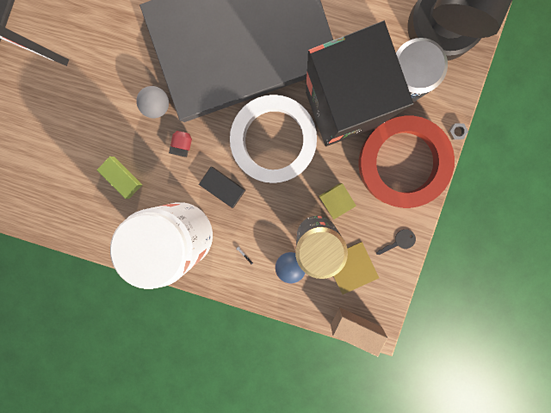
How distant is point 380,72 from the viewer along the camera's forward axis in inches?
14.38

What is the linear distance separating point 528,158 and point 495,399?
661 millimetres

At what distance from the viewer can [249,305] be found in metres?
0.585

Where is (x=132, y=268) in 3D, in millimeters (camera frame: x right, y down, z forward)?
(-149, 64, 453)

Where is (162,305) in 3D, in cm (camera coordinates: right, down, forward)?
(-32.1, 28.2, 123.4)

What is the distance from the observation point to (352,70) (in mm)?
367

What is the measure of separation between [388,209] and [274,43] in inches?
10.01

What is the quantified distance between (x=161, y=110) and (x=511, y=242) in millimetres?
1014

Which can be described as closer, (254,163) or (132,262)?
(132,262)

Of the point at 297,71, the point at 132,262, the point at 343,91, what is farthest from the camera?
the point at 297,71

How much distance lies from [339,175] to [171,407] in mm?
1001

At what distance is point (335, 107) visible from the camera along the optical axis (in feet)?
1.213

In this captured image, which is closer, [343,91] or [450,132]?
[343,91]

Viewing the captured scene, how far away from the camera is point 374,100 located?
367mm

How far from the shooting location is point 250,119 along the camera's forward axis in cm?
54.3

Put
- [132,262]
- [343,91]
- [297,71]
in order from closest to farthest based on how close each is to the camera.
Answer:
[343,91], [132,262], [297,71]

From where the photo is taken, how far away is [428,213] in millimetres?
563

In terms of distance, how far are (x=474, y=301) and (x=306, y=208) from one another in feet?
2.717

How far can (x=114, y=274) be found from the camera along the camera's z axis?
123.5 centimetres

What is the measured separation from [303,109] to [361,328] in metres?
0.280

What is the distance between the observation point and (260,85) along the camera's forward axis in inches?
21.22

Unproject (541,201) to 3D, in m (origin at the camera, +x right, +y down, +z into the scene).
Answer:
(0.704, -0.013, 1.152)
